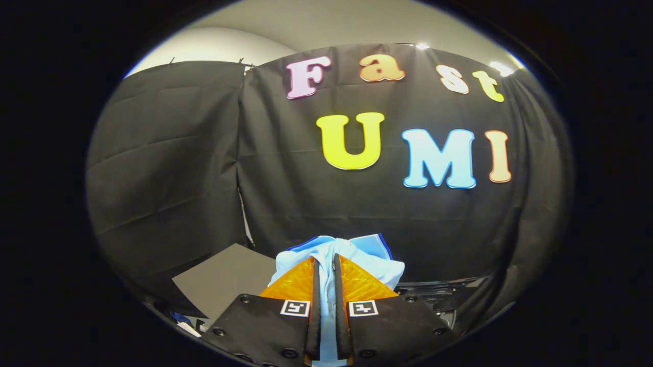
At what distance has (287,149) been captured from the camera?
31.60 inches

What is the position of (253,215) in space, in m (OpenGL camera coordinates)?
(-0.461, -0.202, -0.882)

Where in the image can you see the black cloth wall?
(168, 168)

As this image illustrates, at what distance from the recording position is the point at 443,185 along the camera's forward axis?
2.032ft

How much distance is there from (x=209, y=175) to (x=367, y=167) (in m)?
0.83

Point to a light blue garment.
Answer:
[357,255]

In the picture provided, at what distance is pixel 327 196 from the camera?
2.664 feet

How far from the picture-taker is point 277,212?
86.7 centimetres

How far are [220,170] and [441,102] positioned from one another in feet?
4.01

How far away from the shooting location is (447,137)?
580 mm

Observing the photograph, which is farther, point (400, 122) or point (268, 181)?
point (268, 181)

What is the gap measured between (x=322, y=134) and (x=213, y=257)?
76.3 centimetres

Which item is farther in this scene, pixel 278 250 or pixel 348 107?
pixel 278 250

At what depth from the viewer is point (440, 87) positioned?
0.52 meters

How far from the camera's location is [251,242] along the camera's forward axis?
917 mm

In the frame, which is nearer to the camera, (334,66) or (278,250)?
(334,66)

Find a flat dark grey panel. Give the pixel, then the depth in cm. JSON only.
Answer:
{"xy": [224, 280], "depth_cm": 30.4}

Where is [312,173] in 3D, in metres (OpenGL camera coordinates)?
(-0.092, 0.071, -0.806)

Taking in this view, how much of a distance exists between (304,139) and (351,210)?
1.522ft

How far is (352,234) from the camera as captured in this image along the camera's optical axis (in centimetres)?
80.8
